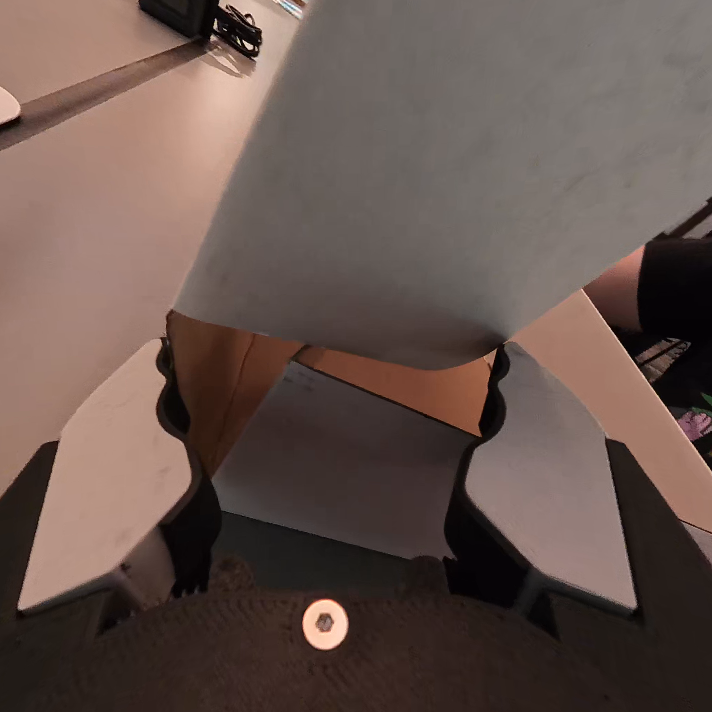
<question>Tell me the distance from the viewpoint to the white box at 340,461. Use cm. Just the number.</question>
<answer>13.7</answer>
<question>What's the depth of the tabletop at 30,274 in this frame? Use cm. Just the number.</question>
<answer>18.4</answer>
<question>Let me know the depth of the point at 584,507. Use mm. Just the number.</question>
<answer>71</answer>
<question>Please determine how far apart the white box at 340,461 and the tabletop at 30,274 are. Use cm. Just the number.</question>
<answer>18.3</answer>
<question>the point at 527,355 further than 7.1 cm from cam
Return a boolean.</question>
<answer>True</answer>
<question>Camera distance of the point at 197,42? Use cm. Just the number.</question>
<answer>54.4</answer>
